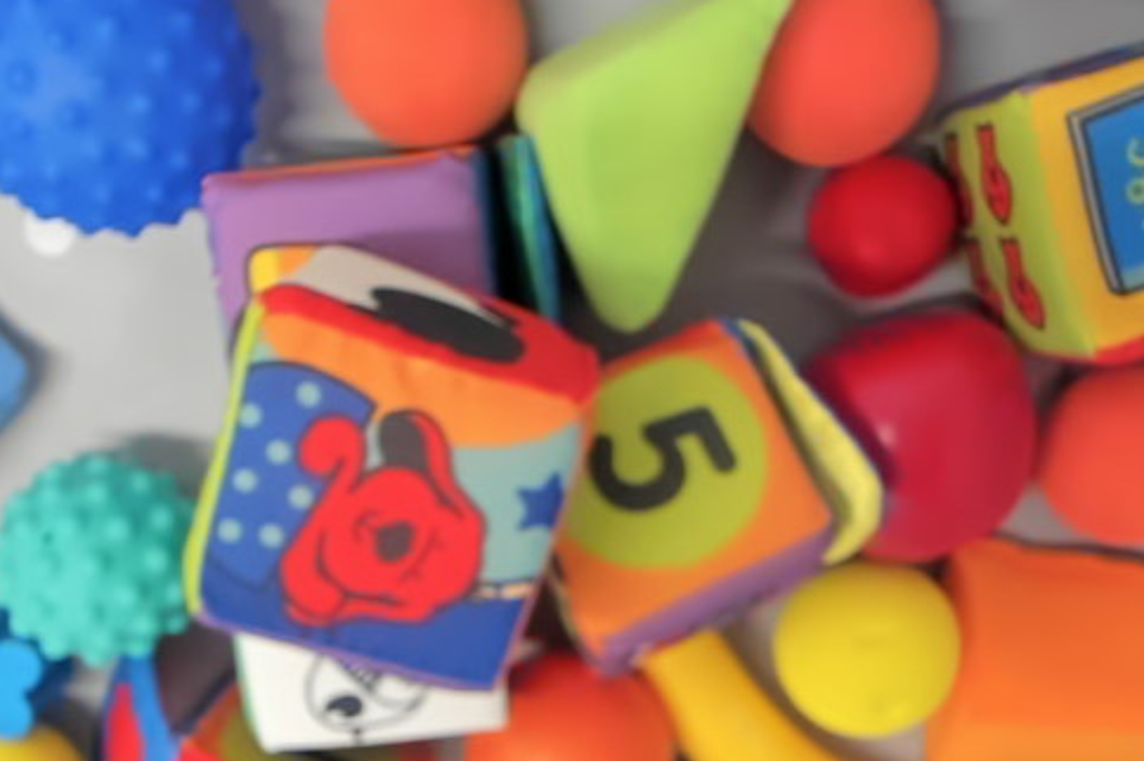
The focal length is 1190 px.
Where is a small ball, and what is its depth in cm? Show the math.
Pixel: (866, 648)
Opposite edges: (771, 651), (960, 651)
Span in the image = 960 - 771 = 189 px
True span ~ 6.2 cm
Depth = focal length * true span / span in the image = 1190 * 6.2 / 189 = 39.0 cm
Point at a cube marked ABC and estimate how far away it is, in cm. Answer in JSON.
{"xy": [1135, 187], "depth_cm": 34.5}
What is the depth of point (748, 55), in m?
0.312
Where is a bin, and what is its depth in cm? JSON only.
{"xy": [100, 346], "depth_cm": 41.6}
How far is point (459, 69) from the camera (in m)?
0.343
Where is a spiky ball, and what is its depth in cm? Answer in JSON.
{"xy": [95, 74], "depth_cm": 31.6}
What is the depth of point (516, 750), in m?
0.392
